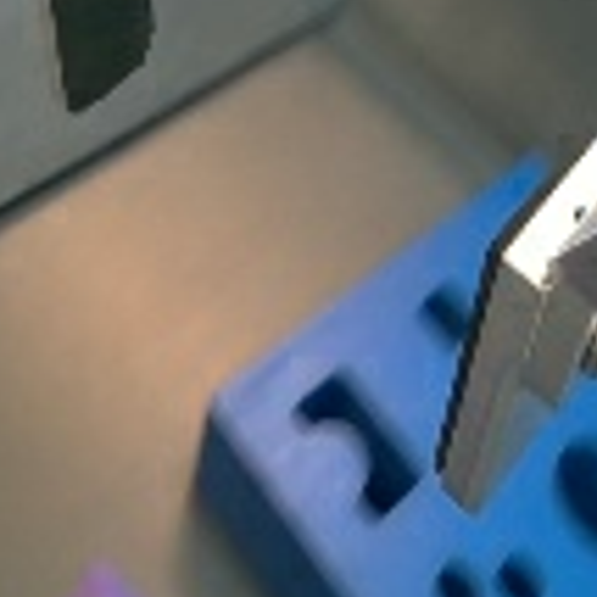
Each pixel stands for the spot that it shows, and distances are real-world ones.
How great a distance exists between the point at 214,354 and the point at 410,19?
0.245m

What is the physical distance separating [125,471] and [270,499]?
79mm

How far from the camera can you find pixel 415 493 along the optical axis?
35.0 centimetres

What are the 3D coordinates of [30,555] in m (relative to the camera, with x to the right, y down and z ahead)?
(-0.111, 0.080, 0.348)

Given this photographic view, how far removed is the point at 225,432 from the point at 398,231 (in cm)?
19.4

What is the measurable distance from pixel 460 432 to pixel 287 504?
216mm

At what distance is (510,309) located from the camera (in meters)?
0.111

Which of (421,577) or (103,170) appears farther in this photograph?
(103,170)

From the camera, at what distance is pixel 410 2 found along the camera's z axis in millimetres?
579

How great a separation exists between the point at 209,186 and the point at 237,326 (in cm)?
7.7

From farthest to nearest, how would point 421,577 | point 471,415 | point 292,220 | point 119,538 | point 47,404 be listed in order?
1. point 292,220
2. point 47,404
3. point 119,538
4. point 421,577
5. point 471,415

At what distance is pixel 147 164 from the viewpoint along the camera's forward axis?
0.486 meters

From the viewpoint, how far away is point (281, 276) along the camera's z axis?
0.466 m

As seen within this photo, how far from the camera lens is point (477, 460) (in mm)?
122

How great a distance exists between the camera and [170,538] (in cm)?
36.8

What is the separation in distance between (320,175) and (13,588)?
0.260 m

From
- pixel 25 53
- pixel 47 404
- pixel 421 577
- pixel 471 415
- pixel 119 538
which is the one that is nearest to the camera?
pixel 471 415

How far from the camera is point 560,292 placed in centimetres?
10.8

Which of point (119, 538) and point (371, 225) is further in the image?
point (371, 225)

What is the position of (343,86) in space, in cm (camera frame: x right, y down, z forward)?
(2.7, -10.0, 56.7)

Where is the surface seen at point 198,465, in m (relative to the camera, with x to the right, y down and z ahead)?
(-0.044, 0.055, 0.374)

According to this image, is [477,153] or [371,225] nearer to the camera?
[371,225]

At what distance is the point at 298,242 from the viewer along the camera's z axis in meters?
0.483
